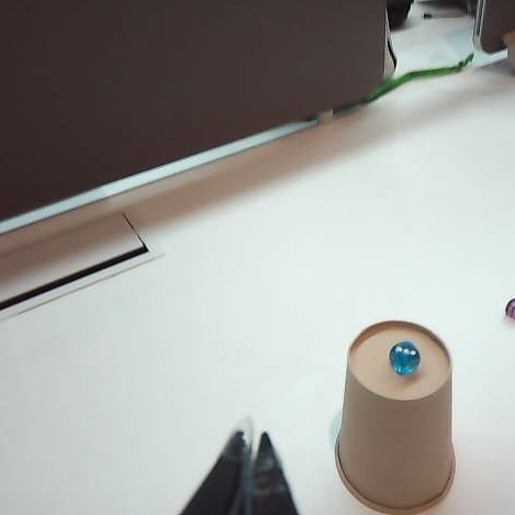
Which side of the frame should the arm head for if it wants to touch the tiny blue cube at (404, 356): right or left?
Right.
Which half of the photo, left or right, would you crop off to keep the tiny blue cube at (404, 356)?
Left.
